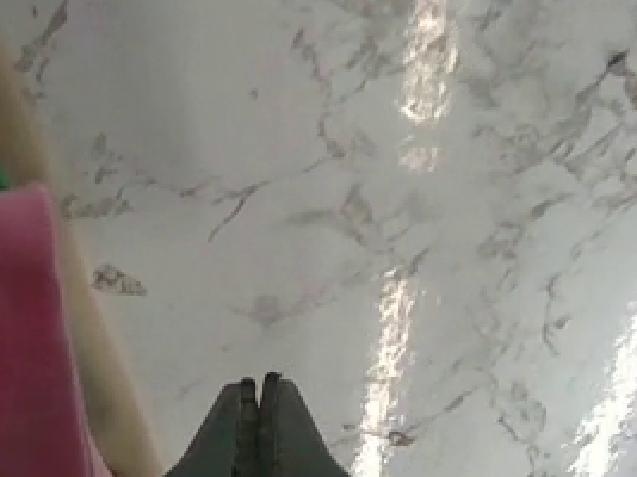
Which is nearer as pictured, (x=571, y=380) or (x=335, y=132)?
(x=335, y=132)

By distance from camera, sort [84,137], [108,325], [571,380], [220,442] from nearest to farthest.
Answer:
[220,442], [84,137], [108,325], [571,380]

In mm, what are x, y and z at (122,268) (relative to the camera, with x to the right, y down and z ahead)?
(-38, 6, 180)

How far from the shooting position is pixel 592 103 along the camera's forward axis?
17.2 centimetres

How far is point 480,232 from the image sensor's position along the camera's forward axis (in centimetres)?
18.7

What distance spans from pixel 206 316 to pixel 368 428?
5.4 cm

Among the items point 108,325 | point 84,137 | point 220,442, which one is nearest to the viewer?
point 220,442

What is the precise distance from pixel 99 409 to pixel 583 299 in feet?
0.348

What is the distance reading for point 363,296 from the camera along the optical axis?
0.194m

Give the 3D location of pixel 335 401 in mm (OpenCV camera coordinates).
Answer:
(4, 37, 213)

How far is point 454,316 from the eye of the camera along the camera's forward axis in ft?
0.657

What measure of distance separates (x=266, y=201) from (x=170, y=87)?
0.097ft

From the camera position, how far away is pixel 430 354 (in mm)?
207

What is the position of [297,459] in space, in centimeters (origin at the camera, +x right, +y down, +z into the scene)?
(-0.3, 2.5, 10.5)

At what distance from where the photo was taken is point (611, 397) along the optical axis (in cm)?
22.5

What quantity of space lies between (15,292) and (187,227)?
7.5 cm

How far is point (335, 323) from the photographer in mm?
197

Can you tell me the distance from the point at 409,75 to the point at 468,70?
0.010 m

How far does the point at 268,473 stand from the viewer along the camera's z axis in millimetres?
101

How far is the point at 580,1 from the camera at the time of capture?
0.159m

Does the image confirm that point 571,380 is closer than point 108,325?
No

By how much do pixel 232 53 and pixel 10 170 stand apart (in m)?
0.042
